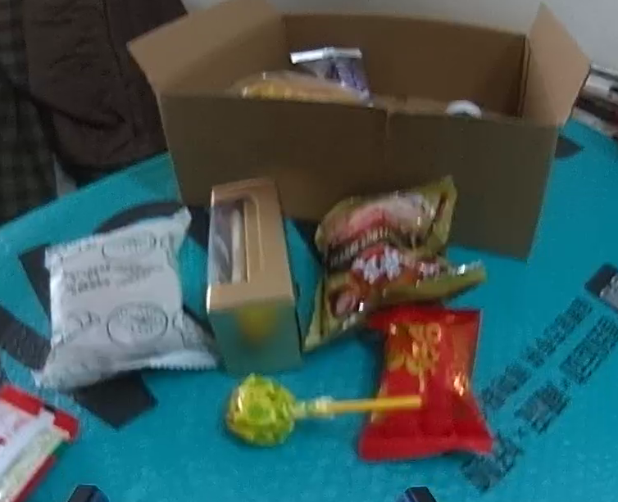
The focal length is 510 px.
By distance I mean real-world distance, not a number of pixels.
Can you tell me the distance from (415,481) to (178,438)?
0.100 m

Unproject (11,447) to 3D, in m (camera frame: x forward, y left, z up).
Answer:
(0.182, 0.131, -0.082)

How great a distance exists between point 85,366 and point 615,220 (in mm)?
351

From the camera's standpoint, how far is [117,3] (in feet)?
2.509

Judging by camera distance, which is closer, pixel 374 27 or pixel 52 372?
pixel 52 372

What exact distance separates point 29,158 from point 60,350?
0.621 meters

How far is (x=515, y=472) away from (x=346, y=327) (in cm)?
9.6

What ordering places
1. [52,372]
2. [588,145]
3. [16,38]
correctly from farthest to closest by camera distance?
[16,38]
[588,145]
[52,372]

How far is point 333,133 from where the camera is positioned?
26.7 centimetres

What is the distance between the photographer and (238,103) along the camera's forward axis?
273 mm

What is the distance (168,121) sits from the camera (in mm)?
301

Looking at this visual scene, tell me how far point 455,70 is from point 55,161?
2.052ft

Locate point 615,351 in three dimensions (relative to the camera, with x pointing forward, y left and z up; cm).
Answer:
(22.5, -16.1, -4.3)

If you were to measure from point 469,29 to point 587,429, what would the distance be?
0.360 m

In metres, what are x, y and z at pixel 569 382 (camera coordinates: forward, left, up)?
(0.212, -0.125, -0.056)

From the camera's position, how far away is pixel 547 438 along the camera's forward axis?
189mm

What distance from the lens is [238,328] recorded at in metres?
0.205

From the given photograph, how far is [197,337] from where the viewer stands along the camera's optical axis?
0.219 m

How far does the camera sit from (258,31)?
41.8cm

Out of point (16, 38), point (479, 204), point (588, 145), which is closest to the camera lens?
point (479, 204)

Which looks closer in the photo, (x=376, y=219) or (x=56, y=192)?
(x=376, y=219)

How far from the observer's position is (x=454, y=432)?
181 mm

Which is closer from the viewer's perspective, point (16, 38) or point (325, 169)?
point (325, 169)
